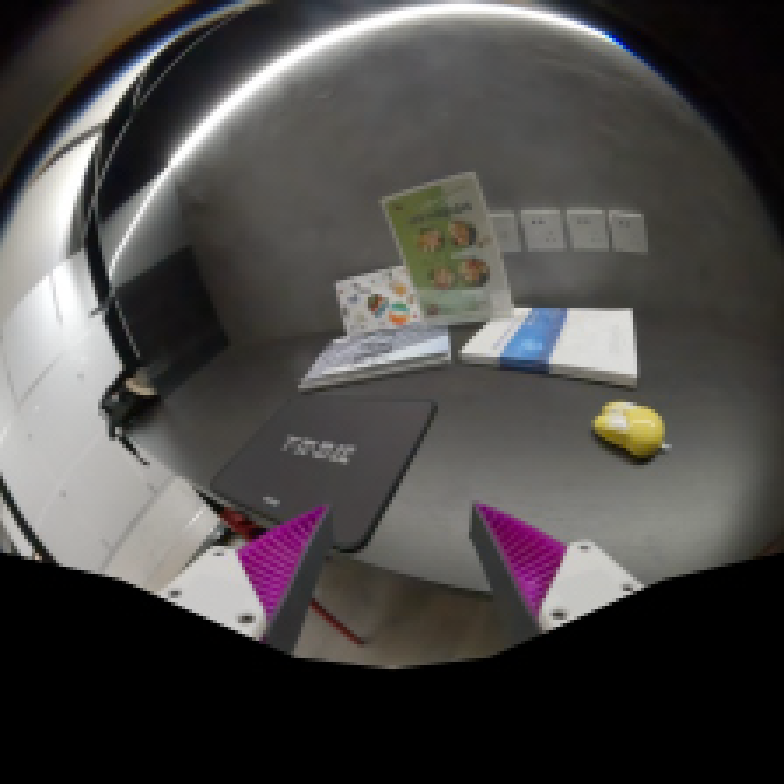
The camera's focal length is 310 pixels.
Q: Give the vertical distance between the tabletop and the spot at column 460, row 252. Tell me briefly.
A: It's 0.166 m up.
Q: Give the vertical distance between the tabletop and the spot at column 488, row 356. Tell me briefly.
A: Its height is 0.020 m.
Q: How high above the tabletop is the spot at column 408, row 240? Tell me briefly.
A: Its height is 0.210 m.
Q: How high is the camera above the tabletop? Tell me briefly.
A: It's 0.258 m up.
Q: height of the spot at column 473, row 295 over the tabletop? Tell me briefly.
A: It's 0.071 m up.
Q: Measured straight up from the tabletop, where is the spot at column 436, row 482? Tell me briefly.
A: It's 0.000 m up.
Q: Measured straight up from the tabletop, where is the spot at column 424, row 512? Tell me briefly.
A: It's 0.000 m up.
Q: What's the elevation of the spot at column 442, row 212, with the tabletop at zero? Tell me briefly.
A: It's 0.254 m up.
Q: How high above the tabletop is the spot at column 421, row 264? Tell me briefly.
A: It's 0.151 m up.
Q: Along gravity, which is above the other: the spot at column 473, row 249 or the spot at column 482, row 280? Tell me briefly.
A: It's the spot at column 473, row 249.
